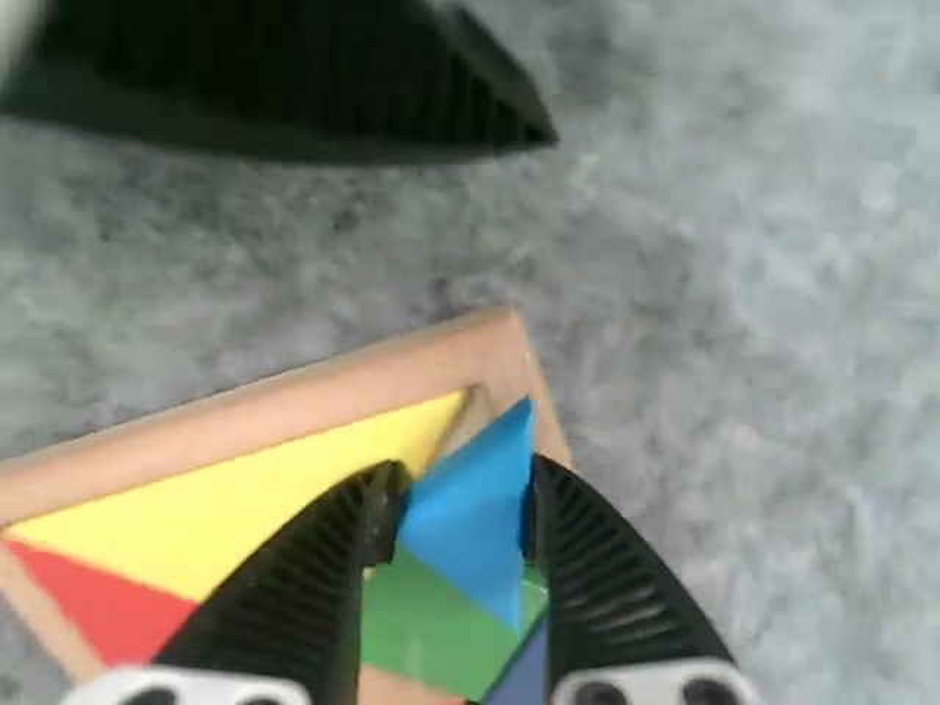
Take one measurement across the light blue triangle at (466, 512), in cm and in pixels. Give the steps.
Actual size: about 2.0 cm
Opposite edges: (407, 509), (520, 516)
Apparent size = sqrt((520 - 407)^2 + (516 - 509)^2) = 113 px
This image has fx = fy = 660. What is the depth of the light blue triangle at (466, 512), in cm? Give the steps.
Depth = focal length * actual size / apparent size = 660 * 2.0 / 113 = 11.7 cm
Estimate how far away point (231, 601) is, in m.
0.082
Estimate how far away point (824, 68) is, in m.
0.102
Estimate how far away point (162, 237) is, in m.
0.112
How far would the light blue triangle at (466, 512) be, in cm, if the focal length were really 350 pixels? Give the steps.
Depth = focal length * actual size / apparent size = 350 * 2.0 / 113 = 6.2 cm
